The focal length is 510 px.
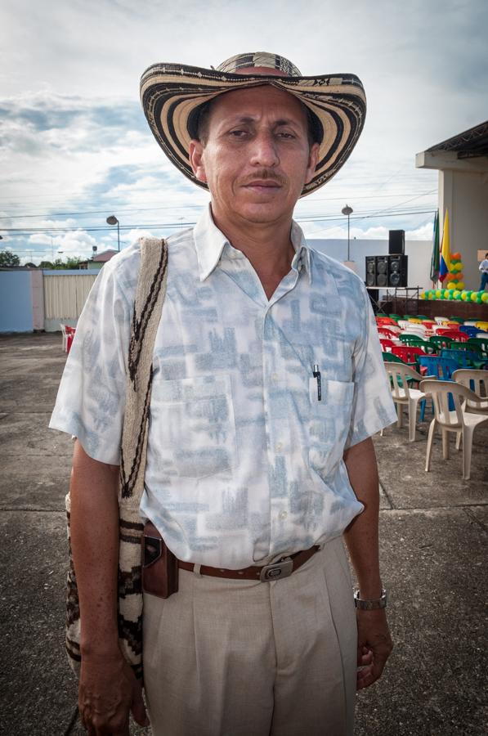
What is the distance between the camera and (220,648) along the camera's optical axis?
46.6 inches

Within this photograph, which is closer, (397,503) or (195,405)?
(195,405)

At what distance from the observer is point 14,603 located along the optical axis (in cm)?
287

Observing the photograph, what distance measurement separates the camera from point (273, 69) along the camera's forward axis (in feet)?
4.25

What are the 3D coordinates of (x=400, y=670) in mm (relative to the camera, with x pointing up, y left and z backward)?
(-1416, -732, -2381)

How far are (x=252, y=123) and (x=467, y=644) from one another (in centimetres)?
260

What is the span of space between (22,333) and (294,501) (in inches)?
917

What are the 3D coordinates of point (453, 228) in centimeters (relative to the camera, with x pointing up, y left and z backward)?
(520, -781, -1895)

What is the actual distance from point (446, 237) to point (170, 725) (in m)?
19.8

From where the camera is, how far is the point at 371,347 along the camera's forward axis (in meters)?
1.47

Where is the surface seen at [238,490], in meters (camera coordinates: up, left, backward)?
(-0.27, 0.01, -1.14)

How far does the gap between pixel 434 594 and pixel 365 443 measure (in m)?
1.96

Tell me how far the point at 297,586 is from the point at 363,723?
1.32 m

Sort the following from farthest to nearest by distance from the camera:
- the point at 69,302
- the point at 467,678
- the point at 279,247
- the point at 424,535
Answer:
the point at 69,302, the point at 424,535, the point at 467,678, the point at 279,247

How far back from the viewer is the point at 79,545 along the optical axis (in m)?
1.19

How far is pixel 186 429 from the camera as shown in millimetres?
1160

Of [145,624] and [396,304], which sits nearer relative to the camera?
[145,624]

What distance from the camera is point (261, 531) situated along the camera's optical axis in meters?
1.15

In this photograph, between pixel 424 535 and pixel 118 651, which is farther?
pixel 424 535

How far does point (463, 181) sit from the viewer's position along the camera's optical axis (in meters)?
19.0

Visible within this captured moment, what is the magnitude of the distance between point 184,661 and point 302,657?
281mm

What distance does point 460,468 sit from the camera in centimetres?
496

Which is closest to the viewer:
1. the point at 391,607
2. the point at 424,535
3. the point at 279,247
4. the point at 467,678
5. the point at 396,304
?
the point at 279,247
